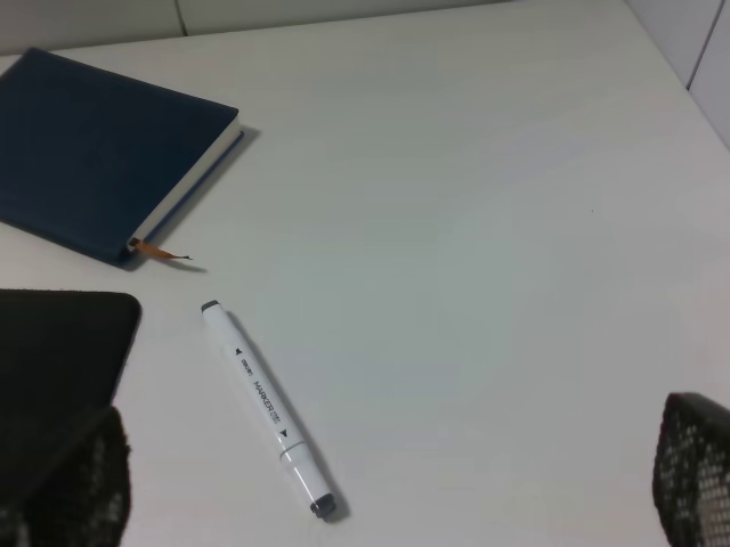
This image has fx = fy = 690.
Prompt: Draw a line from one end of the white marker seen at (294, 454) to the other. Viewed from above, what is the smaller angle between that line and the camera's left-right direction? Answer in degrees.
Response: 59

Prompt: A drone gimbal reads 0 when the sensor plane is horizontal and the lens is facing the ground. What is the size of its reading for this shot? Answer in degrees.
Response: 39

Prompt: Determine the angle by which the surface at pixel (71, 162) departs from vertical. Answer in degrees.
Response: 88

